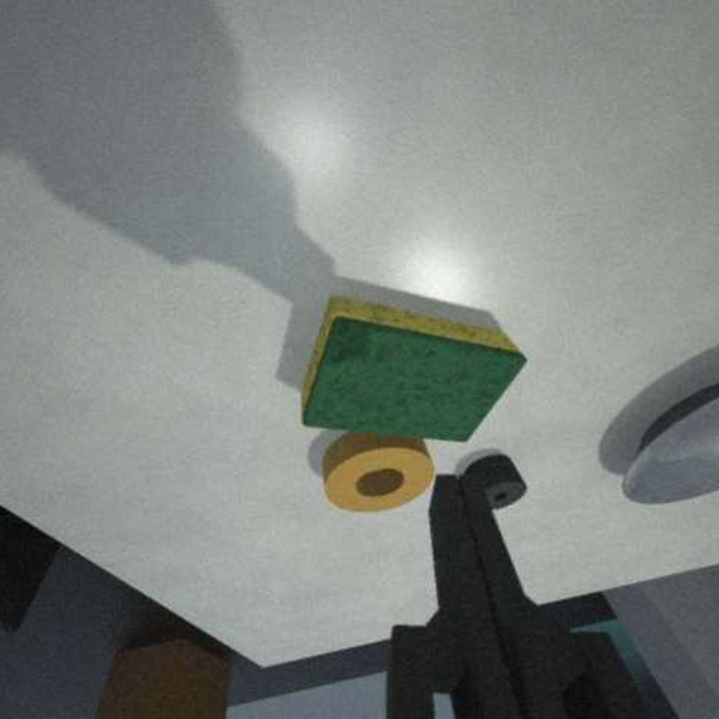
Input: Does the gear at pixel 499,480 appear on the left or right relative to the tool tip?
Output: The gear at pixel 499,480? right.
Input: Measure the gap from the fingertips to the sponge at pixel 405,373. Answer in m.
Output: The gap is 0.057 m.
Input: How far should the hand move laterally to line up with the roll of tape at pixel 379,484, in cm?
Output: Roughly 1.8 cm left.
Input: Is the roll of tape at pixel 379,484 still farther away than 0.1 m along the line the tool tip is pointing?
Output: No.
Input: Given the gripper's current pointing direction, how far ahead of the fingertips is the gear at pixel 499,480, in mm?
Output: Roughly 81 mm.
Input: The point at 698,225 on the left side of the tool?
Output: No.
